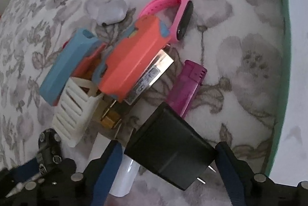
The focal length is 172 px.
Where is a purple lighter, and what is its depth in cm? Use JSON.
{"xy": [187, 85], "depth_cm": 13.7}
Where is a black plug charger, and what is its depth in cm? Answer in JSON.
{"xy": [172, 152], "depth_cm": 10.4}
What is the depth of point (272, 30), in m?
0.134
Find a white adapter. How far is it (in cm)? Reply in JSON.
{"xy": [124, 177], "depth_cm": 12.3}
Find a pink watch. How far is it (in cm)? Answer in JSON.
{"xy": [163, 4], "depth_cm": 16.1}
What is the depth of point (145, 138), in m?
0.101
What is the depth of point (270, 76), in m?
0.128
